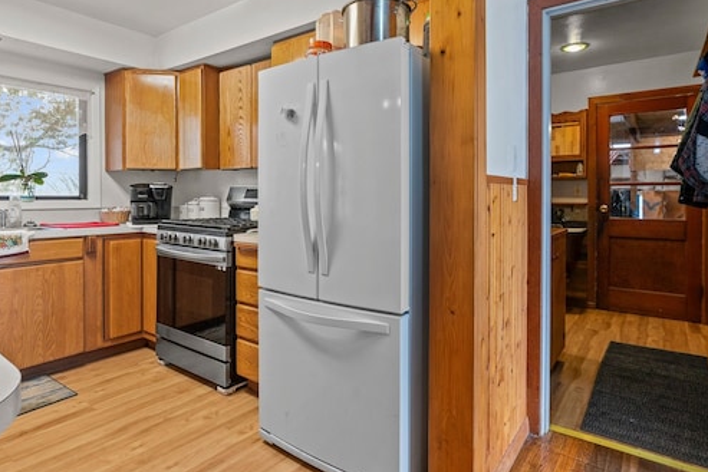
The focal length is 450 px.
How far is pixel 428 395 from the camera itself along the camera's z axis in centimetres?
168

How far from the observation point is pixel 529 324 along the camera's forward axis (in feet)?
6.97

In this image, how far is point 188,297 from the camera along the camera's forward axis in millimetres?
2797

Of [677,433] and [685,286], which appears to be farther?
[685,286]

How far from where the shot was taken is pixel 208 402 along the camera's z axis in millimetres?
2511

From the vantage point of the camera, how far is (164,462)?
6.44 ft

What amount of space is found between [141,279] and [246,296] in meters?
1.21

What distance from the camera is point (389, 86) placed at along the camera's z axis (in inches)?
60.7

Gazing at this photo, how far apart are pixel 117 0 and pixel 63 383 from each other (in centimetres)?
244

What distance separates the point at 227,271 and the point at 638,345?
9.89ft

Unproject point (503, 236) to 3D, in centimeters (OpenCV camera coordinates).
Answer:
(59, 0, 176)

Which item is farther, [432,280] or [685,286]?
[685,286]

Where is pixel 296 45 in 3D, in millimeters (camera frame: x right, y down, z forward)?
(-360, -1207, 2765)

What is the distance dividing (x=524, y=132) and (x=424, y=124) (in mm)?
639

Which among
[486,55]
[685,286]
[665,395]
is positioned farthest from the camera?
[685,286]

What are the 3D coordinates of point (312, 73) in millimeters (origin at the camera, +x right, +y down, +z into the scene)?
(-166, -654, 1767)

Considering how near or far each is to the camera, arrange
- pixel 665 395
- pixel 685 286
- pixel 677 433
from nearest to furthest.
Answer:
1. pixel 677 433
2. pixel 665 395
3. pixel 685 286

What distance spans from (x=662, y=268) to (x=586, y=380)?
2.06 metres

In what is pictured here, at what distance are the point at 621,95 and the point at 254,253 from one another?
389 cm

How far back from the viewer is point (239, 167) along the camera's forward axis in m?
3.34

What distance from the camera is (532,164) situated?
2.07m

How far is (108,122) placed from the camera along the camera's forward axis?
3.66m
